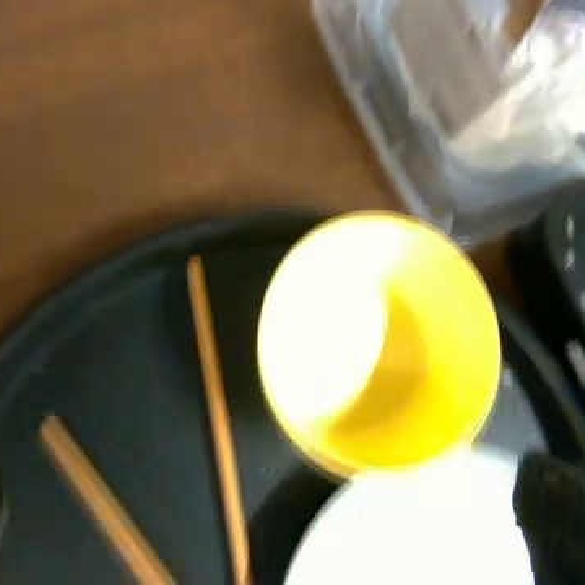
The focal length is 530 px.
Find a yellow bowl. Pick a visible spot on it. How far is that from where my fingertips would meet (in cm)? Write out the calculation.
Where the fingertips would meet: pixel (258, 480), depth: about 9.5 cm
Yellow bowl: pixel (377, 343), depth: about 28.9 cm
Forward = object depth - fingertip depth = 28.9 - 9.5 = 19.4 cm
Right of the fingertips: about 6.3 cm
Down from the fingertips: about -0.6 cm
Total distance = sqrt(forward^2 + right^2 + down^2) = sqrt(19.4^2 + 6.3^2 + (-0.6)^2) = 20.4 cm
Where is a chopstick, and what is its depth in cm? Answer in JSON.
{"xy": [195, 273], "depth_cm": 27.2}
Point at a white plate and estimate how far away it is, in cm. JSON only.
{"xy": [413, 527], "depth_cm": 27.7}
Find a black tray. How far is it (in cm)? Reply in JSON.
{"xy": [91, 363], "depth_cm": 25.7}
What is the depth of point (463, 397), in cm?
25.9
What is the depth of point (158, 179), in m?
0.284
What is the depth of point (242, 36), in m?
0.310
